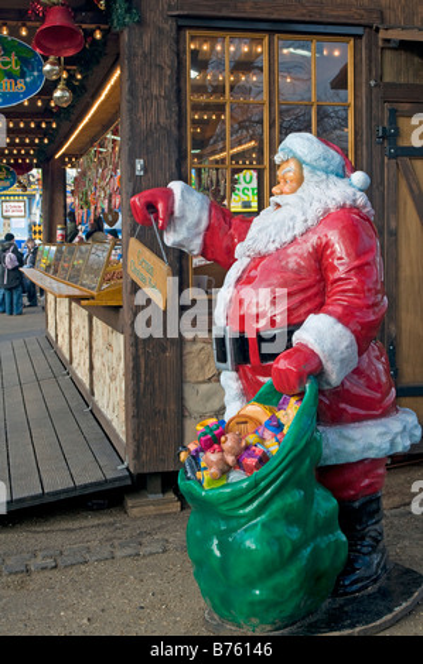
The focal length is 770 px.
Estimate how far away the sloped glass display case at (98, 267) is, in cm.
564.6
